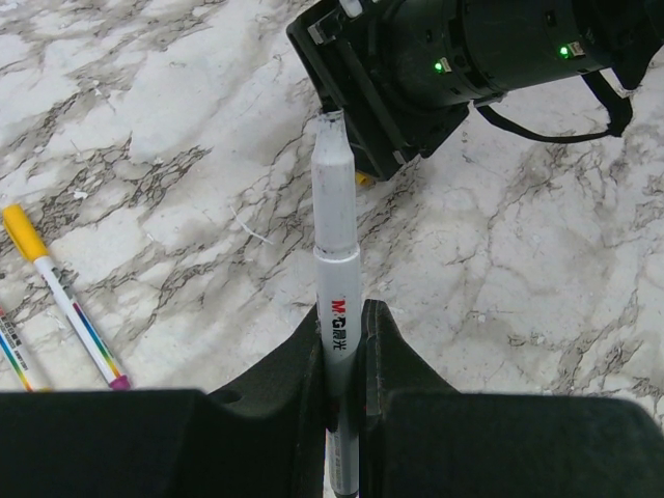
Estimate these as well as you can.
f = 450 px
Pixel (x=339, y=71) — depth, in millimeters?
About 239 mm from the camera.
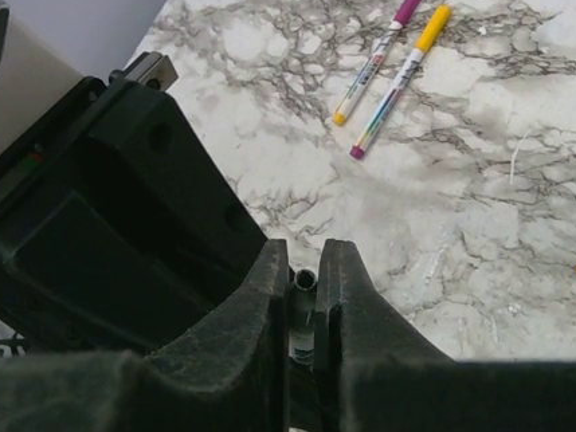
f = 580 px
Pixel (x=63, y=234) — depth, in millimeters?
About 138 mm from the camera.
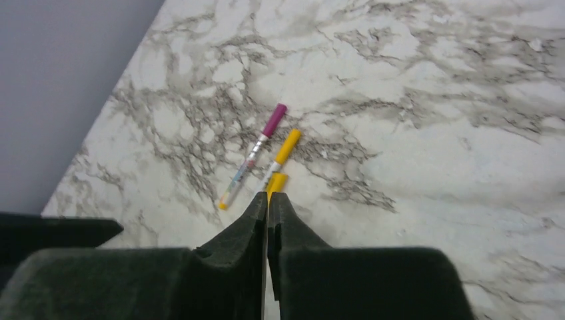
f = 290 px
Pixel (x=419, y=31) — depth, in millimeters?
About 297 mm from the camera.
